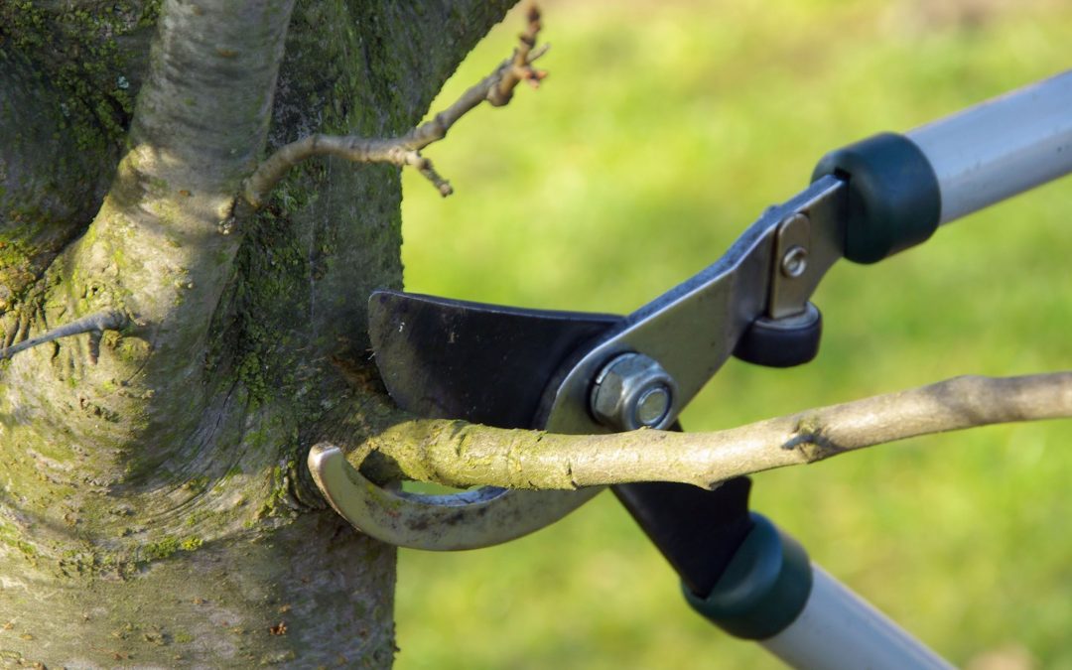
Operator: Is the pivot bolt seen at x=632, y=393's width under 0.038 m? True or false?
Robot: True.
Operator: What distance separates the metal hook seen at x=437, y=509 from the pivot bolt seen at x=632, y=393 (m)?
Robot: 0.079 m.
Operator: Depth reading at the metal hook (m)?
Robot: 0.583 m.
